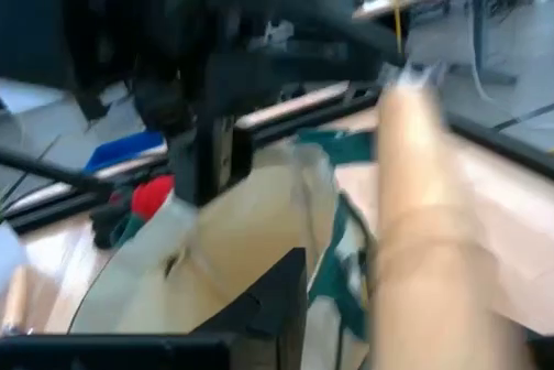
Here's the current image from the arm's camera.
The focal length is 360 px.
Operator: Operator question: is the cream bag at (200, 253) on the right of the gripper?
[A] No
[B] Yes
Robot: [A] No
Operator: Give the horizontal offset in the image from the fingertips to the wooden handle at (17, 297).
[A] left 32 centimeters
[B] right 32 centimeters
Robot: [A] left 32 centimeters
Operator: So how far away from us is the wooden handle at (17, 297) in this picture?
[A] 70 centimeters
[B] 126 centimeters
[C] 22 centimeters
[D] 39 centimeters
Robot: [D] 39 centimeters
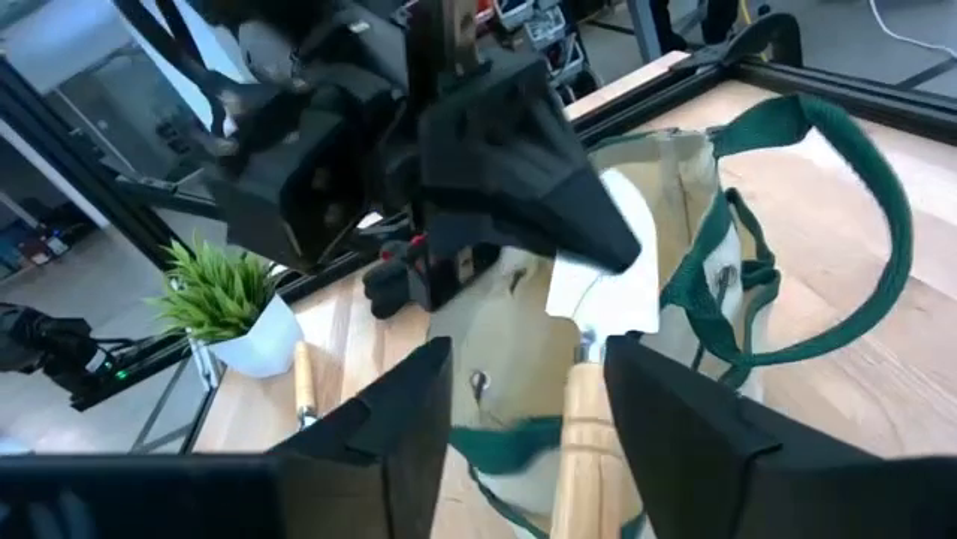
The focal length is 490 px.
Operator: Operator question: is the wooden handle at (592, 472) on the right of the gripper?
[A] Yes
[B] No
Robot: [A] Yes
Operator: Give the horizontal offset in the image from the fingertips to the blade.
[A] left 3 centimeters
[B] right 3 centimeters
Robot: [B] right 3 centimeters
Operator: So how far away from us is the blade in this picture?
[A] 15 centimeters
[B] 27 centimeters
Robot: [A] 15 centimeters
